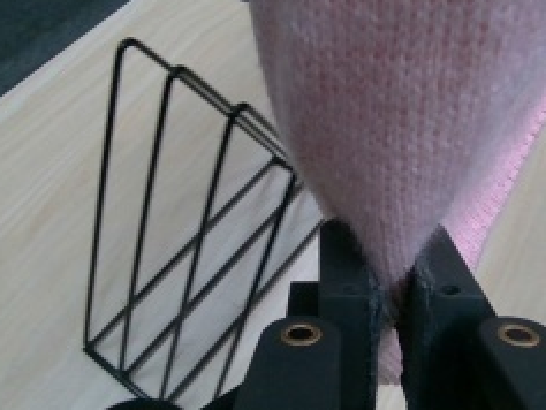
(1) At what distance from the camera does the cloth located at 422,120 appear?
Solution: The depth is 7.2 cm.
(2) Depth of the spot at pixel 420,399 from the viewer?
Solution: The spot at pixel 420,399 sits about 8.0 cm away.
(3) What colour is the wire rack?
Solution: The wire rack is black.
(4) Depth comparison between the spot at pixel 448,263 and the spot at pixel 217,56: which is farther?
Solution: I'd go with the spot at pixel 217,56.
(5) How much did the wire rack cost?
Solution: The photo can't tell.
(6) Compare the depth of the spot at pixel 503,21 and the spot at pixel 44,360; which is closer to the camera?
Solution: Should be the spot at pixel 503,21.
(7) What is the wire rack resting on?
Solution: It is resting on a pale, wood-look surface.
